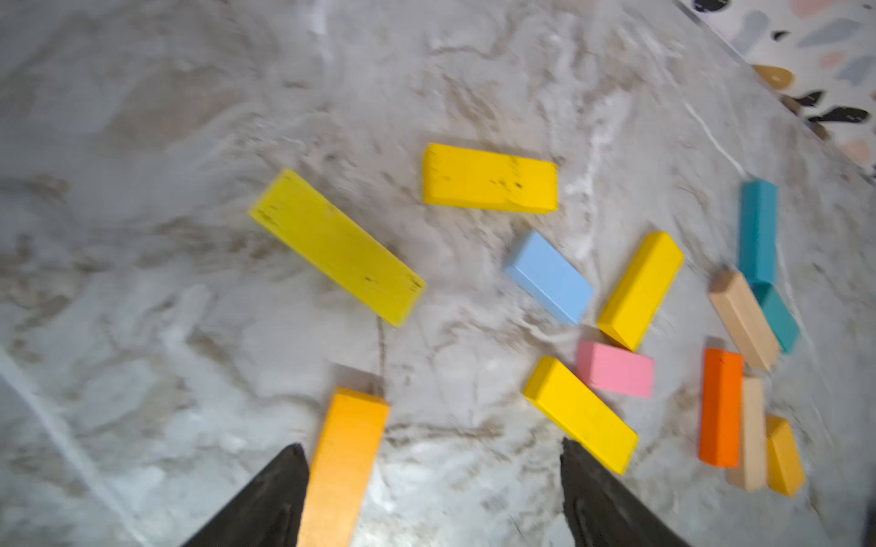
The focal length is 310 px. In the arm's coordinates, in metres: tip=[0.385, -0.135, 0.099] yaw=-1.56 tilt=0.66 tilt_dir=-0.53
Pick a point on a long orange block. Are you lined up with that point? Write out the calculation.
Long orange block: pixel (722, 367)
Going straight down, the gripper lands at: (381, 397)
Offset right in the image ≈ 0.287 m
Offset up in the image ≈ -0.003 m
Image right, in the arm's axes = (cos(yaw), sin(yaw)) = (cos(-1.56), sin(-1.56)) = (0.011, -1.000)
Image up, in the arm's axes = (-sin(yaw), cos(yaw)) = (1.000, 0.011)
Move = offset right · image right + offset up · image up = 0.287 · (0.011, -1.000) + (-0.003) · (1.000, 0.011) = (0.000, -0.287) m
New position = tip + move = (0.385, -0.135) + (0.000, -0.287) = (0.385, -0.422) m
Distance to move = √(0.000² + (-0.287)²) = 0.287 m
Lined up (within 0.02 m)? 0.287 ≥ 0.02, so no
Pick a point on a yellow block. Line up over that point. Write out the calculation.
Yellow block: pixel (293, 209)
Going straight down, the gripper lands at: (381, 397)
Offset right in the image ≈ -0.046 m
Offset up in the image ≈ 0.091 m
Image right, in the arm's axes = (cos(yaw), sin(yaw)) = (cos(-1.56), sin(-1.56)) = (0.011, -1.000)
Image up, in the arm's axes = (-sin(yaw), cos(yaw)) = (1.000, 0.011)
Move = offset right · image right + offset up · image up = -0.046 · (0.011, -1.000) + 0.091 · (1.000, 0.011) = (0.090, 0.047) m
New position = tip + move = (0.385, -0.135) + (0.090, 0.047) = (0.475, -0.088) m
Distance to move = √(0.090² + 0.047²) = 0.102 m
Lined up before the move (within 0.02 m)? 0.102 ≥ 0.02, so no
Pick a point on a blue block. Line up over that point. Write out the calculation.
Blue block: pixel (539, 268)
Going straight down, the gripper lands at: (381, 397)
Offset right in the image ≈ 0.103 m
Offset up in the image ≈ 0.069 m
Image right, in the arm's axes = (cos(yaw), sin(yaw)) = (cos(-1.56), sin(-1.56)) = (0.011, -1.000)
Image up, in the arm's axes = (-sin(yaw), cos(yaw)) = (1.000, 0.011)
Move = offset right · image right + offset up · image up = 0.103 · (0.011, -1.000) + 0.069 · (1.000, 0.011) = (0.070, -0.102) m
New position = tip + move = (0.385, -0.135) + (0.070, -0.102) = (0.455, -0.237) m
Distance to move = √(0.070² + (-0.102)²) = 0.124 m
Lined up before the move (within 0.02 m)? 0.124 ≥ 0.02, so no
